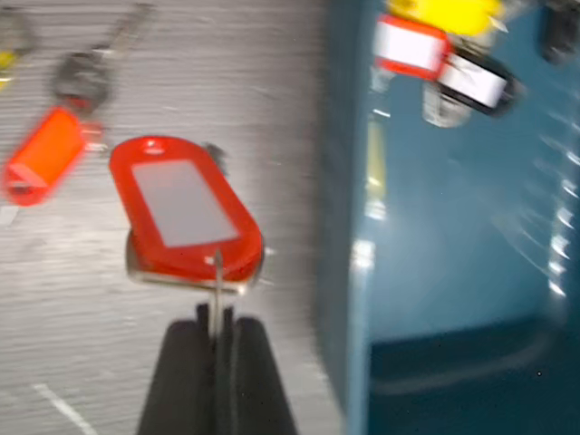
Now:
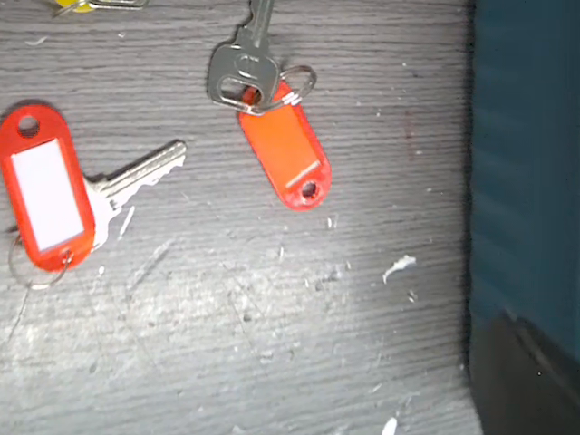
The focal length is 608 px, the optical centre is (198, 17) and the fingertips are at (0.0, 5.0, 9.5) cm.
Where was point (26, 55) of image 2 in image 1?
out of view
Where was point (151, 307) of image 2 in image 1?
[32, 280]
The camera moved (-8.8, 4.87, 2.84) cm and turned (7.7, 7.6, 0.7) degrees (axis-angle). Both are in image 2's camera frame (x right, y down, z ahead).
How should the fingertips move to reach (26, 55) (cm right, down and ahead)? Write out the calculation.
Same point in image 1: out of view, so can't triangulate
Depth ≈ 18.8 cm
Right of the camera = (x - centre x) · depth / focal length = (26 - 198) · 18.8 / 608 = -5.3 cm
Down from the camera = (y - centre y) · depth / focal length = (55 - 17) · 18.8 / 608 = 1.2 cm
Offset = (right, down, depth) - fingertips = (-5.3, 1.2, 18.8) - (0.0, 5.0, 9.5) = (-5.3, -3.8, 9.3) cm
Between the fingers? no
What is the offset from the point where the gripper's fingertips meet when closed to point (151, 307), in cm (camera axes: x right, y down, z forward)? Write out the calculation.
Same point in image 1: (32, 280)
Lens distortion: small
With the camera's turn undone = (32, 280) rotated by (-7.7, -7.6, -0.7) degrees = (-71, 403)
Parallax in x = -71 - 151 = -222 px
Pixels from centre = -71 - 198 = -269 px
Depth = (focal length · move right - pixels from centre · move ahead) / parallax = (608 · (-8.8) - (-269) · 2.84) / (-222) = (-5350.4 - (-763.96)) / (-222) = -4586.44 / (-222) = 20.7 cm
Right of the camera ≈ -1.6 cm
Down from the camera ≈ 9.3 cm
Offset = (right, down, depth) - fingertips = (-1.6, 9.3, 20.7) - (0.0, 5.0, 9.5) = (-1.6, 4.3, 11.2) cm
Between the fingers? no
